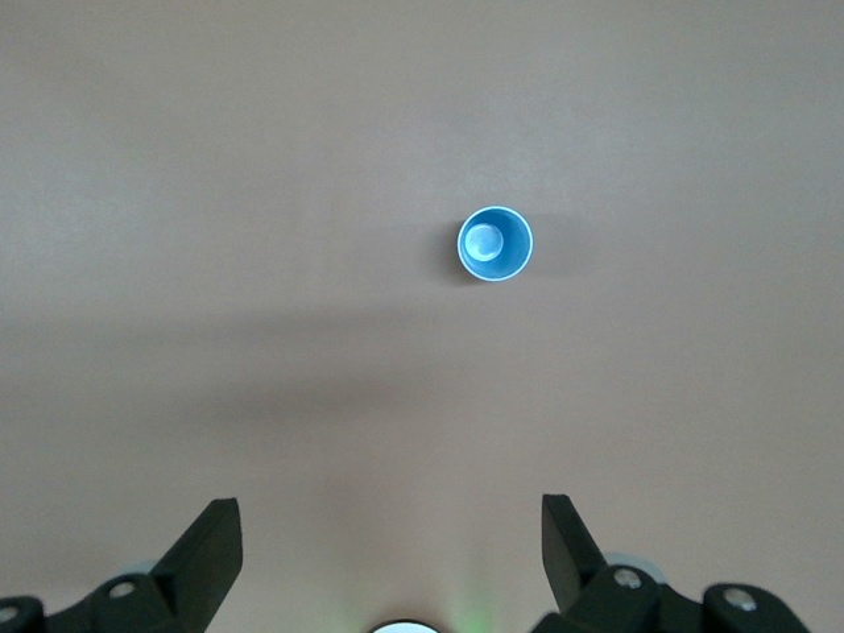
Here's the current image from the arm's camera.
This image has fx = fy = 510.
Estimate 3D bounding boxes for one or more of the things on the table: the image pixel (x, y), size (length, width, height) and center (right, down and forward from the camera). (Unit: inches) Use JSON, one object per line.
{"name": "blue cup", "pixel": [495, 244], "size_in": [3.3, 3.1, 2.4], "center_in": [3.3, -3.3, 23.9]}

